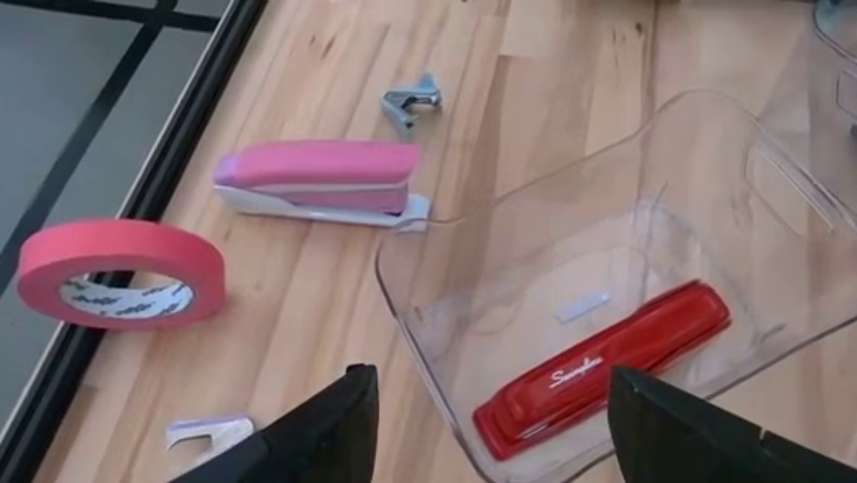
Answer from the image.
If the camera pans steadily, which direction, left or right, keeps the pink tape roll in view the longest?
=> left
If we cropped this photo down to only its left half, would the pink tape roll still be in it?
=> yes
